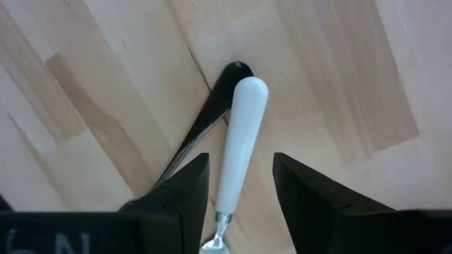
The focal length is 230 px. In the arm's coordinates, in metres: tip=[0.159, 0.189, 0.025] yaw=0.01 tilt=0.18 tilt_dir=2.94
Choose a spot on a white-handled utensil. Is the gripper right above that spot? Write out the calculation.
White-handled utensil: at (236, 144)
Spot straight below the gripper: (249, 146)
Error right in the picture ~ -0.007 m
Error up in the picture ~ 0.001 m
Picture right, in the arm's axes = (cos(yaw), sin(yaw)) = (cos(0.01), sin(0.01)) = (1.000, 0.010)
Picture up, in the arm's axes = (-sin(yaw), cos(yaw)) = (-0.010, 1.000)
Move = error right * picture right + error up * picture up = -0.007 * (1.000, 0.010) + 0.001 * (-0.010, 1.000) = (-0.007, 0.001) m
Target = tip + move = (0.159, 0.189) + (-0.007, 0.001) = (0.152, 0.190) m
Length of the move = sqrt((-0.007)**2 + 0.001**2) = 0.007 m
Lined up (within 0.02 m)? 0.007 < 0.02, so yes
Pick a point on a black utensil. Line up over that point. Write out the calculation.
Black utensil: at (201, 127)
Spot straight below the gripper: (249, 146)
Error right in the picture ~ -0.029 m
Error up in the picture ~ 0.007 m
Picture right, in the arm's axes = (cos(yaw), sin(yaw)) = (cos(0.01), sin(0.01)) = (1.000, 0.010)
Picture up, in the arm's axes = (-sin(yaw), cos(yaw)) = (-0.010, 1.000)
Move = error right * picture right + error up * picture up = -0.029 * (1.000, 0.010) + 0.007 * (-0.010, 1.000) = (-0.029, 0.007) m
Target = tip + move = (0.159, 0.189) + (-0.029, 0.007) = (0.130, 0.196) m
Length of the move = sqrt((-0.029)**2 + 0.007**2) = 0.030 m
Lined up already (within 0.02 m)? 0.030 >= 0.02, so no
